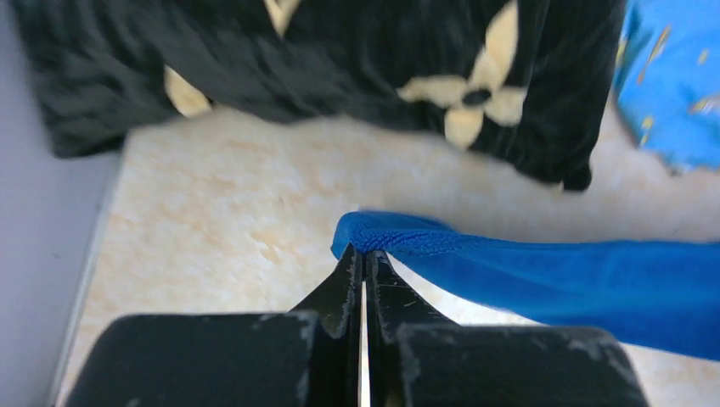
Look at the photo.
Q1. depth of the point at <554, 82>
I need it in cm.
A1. 32.7 cm

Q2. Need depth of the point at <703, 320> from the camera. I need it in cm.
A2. 39.4 cm

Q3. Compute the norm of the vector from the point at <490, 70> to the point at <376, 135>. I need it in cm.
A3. 17.1 cm

